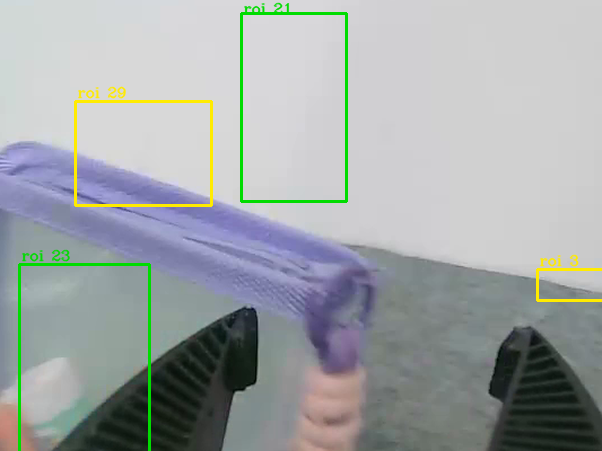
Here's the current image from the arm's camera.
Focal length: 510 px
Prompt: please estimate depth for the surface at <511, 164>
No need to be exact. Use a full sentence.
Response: The camera is separated from the surface at <511, 164> by 49 cm.

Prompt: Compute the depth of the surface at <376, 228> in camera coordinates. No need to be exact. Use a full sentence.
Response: From the viewpoint of this photo, the surface at <376, 228> is 54 cm away.

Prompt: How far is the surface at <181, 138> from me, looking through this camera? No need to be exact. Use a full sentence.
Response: The surface at <181, 138> sits 51 cm from the camera.

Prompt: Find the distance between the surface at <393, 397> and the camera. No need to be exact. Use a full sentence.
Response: From where the picture was taken, the surface at <393, 397> is about 37 cm away.

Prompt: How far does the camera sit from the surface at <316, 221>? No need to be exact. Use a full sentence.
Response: Measured from the camera, the surface at <316, 221> is 54 cm away.

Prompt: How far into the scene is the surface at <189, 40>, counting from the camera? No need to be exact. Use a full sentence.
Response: The estimated depth of the surface at <189, 40> from the camera is 46 cm.

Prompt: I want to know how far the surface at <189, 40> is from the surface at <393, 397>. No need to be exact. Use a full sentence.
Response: Measured point to point, the surface at <189, 40> and the surface at <393, 397> are 35 cm apart.

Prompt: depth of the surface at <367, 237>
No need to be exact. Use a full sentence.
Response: The depth of the surface at <367, 237> is 54 cm.

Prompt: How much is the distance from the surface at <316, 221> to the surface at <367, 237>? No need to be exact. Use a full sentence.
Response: The distance from the surface at <316, 221> to the surface at <367, 237> is 6 cm.

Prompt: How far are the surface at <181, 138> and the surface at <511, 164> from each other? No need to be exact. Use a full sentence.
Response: Taking depth into account, the surface at <181, 138> and the surface at <511, 164> are 32 cm apart.

